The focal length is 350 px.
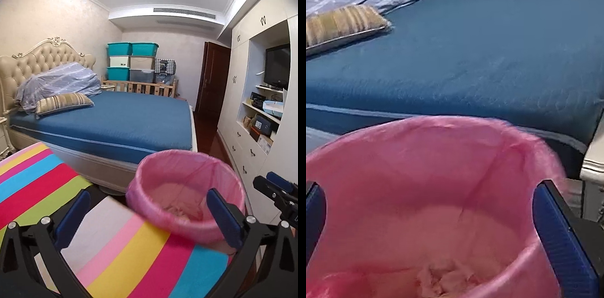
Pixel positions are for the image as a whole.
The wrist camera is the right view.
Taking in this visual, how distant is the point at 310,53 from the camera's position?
1.26 m

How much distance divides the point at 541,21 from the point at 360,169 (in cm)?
95.4

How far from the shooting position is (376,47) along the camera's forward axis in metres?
1.18

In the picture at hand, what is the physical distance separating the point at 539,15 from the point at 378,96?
66.8cm

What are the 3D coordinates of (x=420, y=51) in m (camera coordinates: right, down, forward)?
(-0.103, -0.296, 1.031)

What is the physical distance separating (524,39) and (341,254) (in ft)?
2.74

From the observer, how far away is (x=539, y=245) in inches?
6.99

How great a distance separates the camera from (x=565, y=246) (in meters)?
0.09

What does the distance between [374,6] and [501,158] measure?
5.773ft

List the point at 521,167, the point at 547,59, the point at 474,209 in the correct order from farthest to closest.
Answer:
1. the point at 547,59
2. the point at 474,209
3. the point at 521,167

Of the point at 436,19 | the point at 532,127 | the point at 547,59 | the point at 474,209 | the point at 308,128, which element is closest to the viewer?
the point at 474,209

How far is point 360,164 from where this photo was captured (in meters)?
0.33

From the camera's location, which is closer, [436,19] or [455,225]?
[455,225]

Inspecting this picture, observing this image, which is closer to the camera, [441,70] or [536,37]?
[441,70]

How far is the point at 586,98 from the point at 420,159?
424mm

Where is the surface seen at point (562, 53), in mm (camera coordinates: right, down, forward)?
(270, -230, 818)

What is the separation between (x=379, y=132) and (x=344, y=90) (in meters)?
0.67

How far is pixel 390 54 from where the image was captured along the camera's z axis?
106.9cm

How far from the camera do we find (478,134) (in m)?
0.31

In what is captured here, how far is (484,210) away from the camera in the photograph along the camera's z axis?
338mm

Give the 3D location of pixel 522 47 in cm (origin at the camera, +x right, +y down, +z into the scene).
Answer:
(18.6, -27.0, 90.4)

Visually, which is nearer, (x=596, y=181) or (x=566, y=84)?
(x=596, y=181)

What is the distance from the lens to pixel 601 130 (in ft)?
2.17
